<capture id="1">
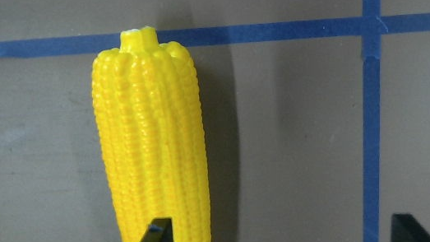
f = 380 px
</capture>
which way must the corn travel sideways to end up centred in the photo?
right

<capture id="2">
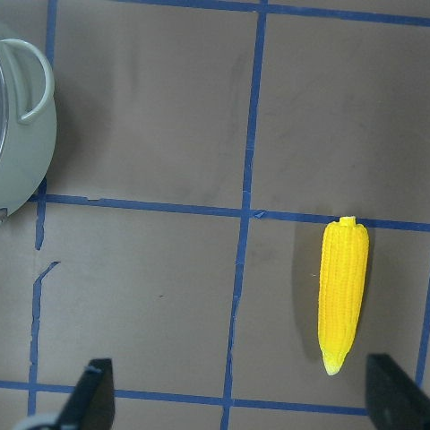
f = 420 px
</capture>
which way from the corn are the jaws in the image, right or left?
left

